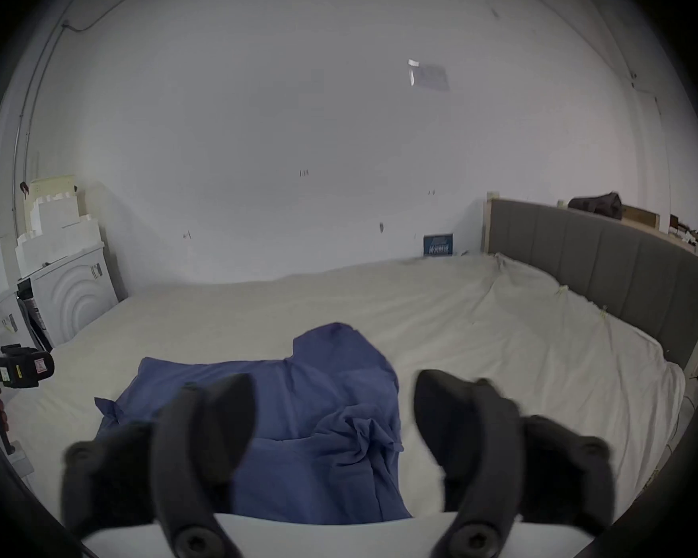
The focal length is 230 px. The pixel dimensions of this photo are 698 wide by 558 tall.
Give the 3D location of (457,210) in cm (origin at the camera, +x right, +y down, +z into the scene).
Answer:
(57.8, -35.6, 108.7)

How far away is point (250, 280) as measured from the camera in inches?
41.94

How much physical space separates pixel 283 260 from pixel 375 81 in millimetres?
998

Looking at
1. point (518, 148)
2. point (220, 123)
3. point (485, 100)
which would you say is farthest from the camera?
point (518, 148)

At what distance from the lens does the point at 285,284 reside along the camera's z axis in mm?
938

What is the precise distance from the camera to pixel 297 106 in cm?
81.0

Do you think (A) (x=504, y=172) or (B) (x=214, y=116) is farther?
(A) (x=504, y=172)

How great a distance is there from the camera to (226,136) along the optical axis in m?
0.810

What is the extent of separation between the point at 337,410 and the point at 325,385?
0.192 ft

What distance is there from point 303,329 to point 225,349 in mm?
218

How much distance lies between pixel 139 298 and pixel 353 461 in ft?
4.061

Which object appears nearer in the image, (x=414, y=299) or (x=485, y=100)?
(x=414, y=299)

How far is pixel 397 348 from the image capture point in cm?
49.7

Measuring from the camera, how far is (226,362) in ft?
1.500

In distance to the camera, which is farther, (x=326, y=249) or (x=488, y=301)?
(x=326, y=249)

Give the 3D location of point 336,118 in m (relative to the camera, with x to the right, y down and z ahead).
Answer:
(-0.046, -0.726, 0.856)

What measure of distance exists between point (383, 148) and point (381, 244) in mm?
465

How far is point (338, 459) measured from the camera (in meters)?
0.250

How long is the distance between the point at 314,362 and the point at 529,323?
577mm

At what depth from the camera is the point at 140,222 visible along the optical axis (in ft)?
2.866

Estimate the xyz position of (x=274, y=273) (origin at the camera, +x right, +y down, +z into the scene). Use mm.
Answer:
(-367, -26, 1074)

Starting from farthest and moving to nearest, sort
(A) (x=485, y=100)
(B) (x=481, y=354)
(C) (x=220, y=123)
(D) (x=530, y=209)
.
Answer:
(A) (x=485, y=100)
(C) (x=220, y=123)
(D) (x=530, y=209)
(B) (x=481, y=354)

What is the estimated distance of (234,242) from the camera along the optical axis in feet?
3.268
